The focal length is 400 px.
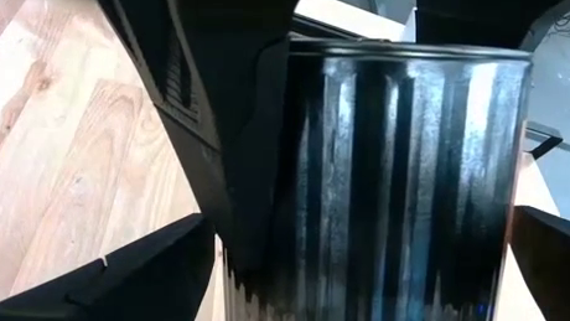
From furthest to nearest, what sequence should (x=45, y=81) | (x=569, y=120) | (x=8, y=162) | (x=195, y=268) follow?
(x=569, y=120) > (x=45, y=81) > (x=8, y=162) > (x=195, y=268)

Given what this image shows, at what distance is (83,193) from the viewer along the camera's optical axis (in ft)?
1.175

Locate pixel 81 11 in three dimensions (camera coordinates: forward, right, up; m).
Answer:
(0.483, -0.235, 0.173)

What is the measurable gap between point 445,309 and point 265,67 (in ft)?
0.215

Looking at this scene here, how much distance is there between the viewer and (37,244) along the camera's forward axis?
0.323 m

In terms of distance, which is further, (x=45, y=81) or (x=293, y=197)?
(x=45, y=81)

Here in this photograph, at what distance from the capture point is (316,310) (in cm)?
8.7

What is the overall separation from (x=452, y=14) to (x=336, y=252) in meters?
0.089

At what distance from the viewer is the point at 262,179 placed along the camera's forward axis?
78 millimetres

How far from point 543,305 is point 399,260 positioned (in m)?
0.038

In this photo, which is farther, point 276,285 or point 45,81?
point 45,81

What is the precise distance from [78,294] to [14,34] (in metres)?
0.467

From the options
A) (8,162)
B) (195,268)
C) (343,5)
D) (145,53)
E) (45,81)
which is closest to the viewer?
(145,53)

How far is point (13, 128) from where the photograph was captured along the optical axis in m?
0.373

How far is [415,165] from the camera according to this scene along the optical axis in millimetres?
78

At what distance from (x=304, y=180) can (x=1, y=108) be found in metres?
0.397

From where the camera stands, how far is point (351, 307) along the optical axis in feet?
0.280

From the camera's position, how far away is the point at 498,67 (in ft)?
0.247

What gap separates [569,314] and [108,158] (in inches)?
14.97

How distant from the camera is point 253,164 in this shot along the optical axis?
0.245 ft

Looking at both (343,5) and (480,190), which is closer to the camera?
(480,190)

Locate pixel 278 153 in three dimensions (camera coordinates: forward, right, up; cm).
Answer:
(7.7, -0.1, 0.1)

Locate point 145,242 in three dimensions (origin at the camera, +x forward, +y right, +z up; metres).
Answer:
(0.085, -0.028, -0.017)
